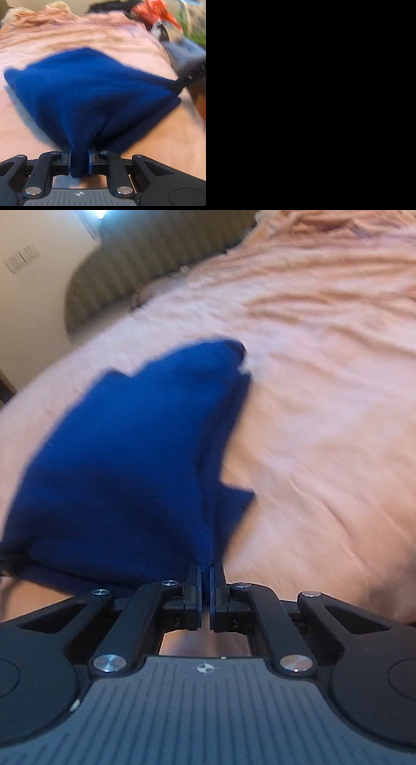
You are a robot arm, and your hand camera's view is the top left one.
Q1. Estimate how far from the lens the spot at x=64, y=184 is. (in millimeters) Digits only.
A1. 128

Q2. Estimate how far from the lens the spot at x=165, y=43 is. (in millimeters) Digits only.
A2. 580

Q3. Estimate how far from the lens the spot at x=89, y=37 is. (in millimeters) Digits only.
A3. 582

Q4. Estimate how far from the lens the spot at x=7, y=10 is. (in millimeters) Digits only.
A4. 1642

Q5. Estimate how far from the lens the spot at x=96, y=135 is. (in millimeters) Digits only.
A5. 141

